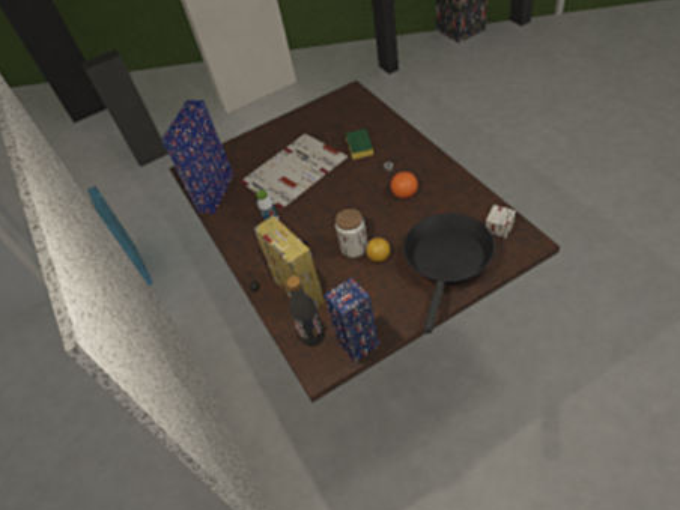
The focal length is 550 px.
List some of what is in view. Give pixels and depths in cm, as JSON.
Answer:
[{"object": "pan", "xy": [447, 253], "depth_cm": 150.7}, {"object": "jar", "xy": [351, 232], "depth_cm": 147.3}, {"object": "sponge", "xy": [360, 143], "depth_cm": 182.7}]

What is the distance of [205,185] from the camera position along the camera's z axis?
5.550ft

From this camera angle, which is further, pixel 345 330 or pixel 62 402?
pixel 62 402

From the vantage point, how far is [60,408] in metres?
2.401

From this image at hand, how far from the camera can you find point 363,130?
1.871m

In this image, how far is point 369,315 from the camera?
124.7cm

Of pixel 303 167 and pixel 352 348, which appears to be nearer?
pixel 352 348

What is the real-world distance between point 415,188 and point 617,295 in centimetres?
124.0

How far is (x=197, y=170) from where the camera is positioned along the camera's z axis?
1643 mm

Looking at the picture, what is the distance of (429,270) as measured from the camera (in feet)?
4.854

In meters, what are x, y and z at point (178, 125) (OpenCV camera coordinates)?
(-0.455, -0.364, 1.585)

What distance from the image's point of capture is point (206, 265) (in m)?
2.816

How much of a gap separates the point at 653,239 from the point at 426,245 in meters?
1.524

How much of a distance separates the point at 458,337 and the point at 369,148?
958 millimetres

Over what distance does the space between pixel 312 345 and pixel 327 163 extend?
2.280 ft

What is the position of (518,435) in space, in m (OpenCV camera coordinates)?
(0.662, 0.669, 2.021)

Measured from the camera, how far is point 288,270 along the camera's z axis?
4.375ft

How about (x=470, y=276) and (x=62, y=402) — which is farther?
(x=62, y=402)
